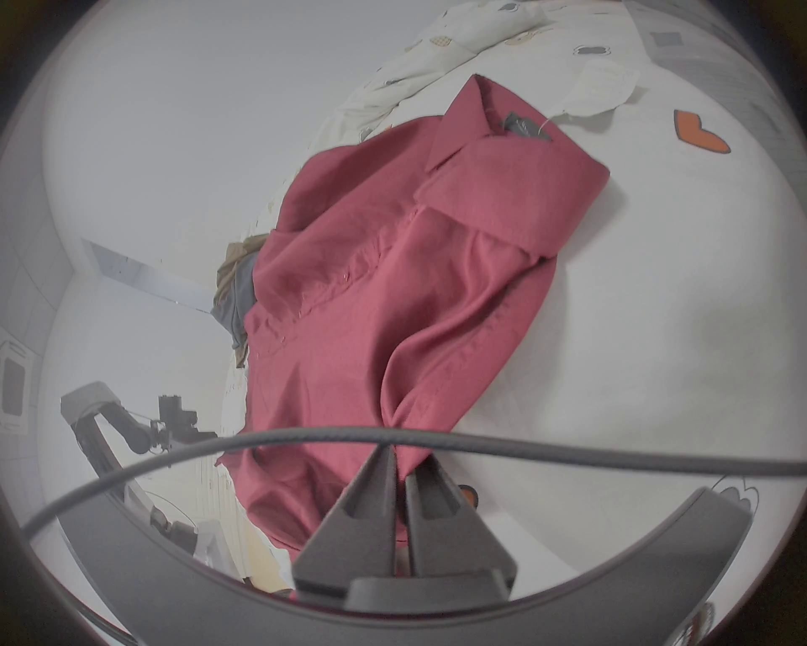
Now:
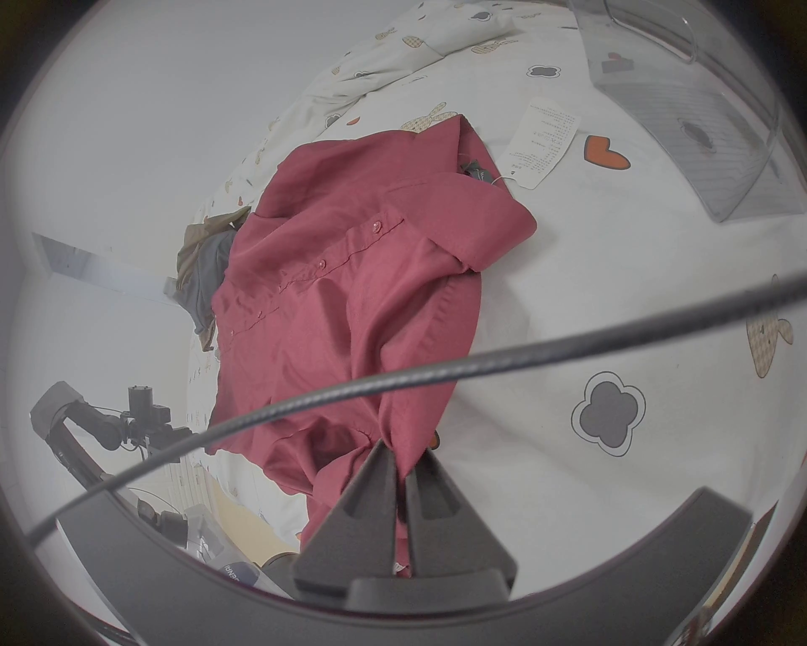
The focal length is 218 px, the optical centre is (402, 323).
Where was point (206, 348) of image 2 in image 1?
[239, 365]
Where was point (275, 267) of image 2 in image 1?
[296, 290]
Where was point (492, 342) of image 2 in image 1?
[586, 430]
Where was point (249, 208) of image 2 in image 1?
hidden
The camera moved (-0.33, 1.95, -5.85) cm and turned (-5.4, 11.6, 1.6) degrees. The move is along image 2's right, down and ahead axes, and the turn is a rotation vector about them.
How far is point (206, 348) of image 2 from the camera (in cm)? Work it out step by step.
Match in image 1: (239, 365)
Lens distortion: too large to triangulate
Depth: about 54.2 cm
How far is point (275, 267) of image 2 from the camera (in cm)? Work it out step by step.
Match in image 1: (296, 290)
Lens distortion: too large to triangulate
Depth: about 27.5 cm
